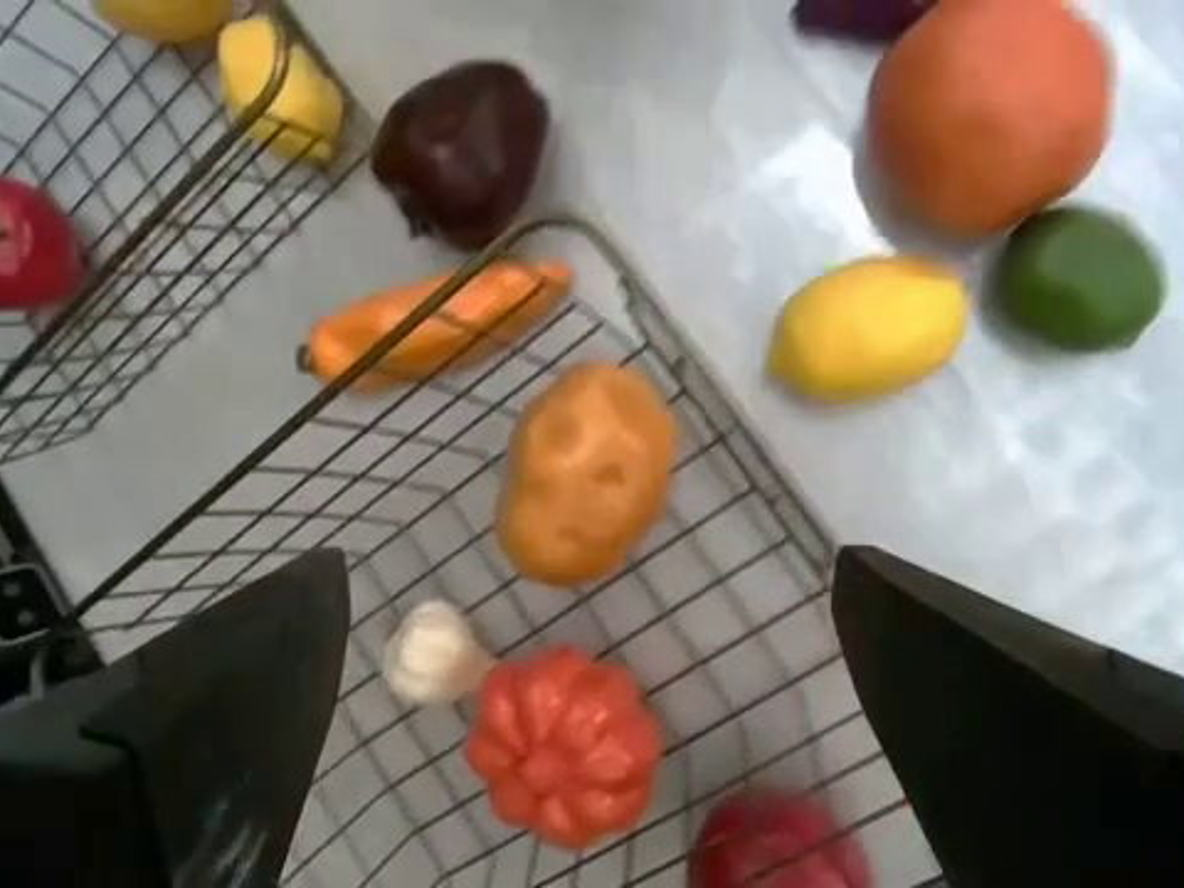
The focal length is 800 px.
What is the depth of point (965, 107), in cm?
25.9
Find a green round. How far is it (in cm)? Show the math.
Location: (1076, 279)
Edge pixels: (1049, 342), (1113, 214)
Apparent size = sqrt((1113 - 1049)^2 + (342 - 214)^2) = 143 px
Real size: about 4.7 cm
Depth = focal length * real size / apparent size = 800 * 4.7 / 143 = 26.3 cm
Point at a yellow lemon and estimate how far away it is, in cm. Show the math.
Location: (871, 321)
Edge pixels: (869, 260), (869, 395)
Apparent size = 395 - 260 = 135 px
Real size: about 5.1 cm
Depth = focal length * real size / apparent size = 800 * 5.1 / 135 = 30.2 cm
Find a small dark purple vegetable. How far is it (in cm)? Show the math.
Location: (462, 136)
Edge pixels: (432, 236), (484, 63)
Apparent size = sqrt((484 - 432)^2 + (236 - 63)^2) = 181 px
Real size: about 7.0 cm
Depth = focal length * real size / apparent size = 800 * 7.0 / 181 = 30.9 cm
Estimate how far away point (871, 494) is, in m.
0.328
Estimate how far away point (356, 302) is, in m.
0.395
